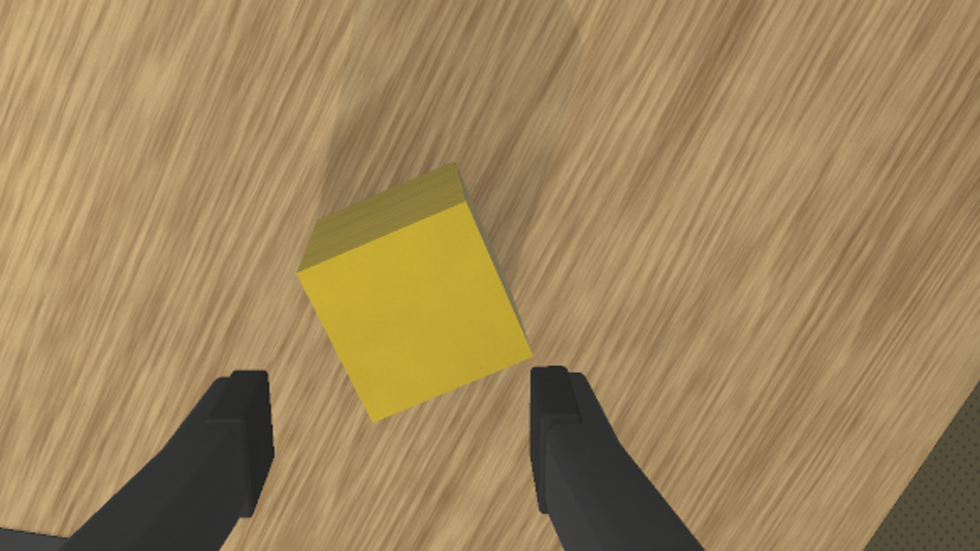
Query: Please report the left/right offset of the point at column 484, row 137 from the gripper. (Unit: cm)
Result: right by 2.1 cm
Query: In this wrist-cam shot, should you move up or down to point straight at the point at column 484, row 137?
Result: up
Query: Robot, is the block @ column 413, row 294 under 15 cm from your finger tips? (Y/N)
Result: Y
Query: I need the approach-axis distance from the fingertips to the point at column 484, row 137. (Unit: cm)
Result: ~13.9 cm
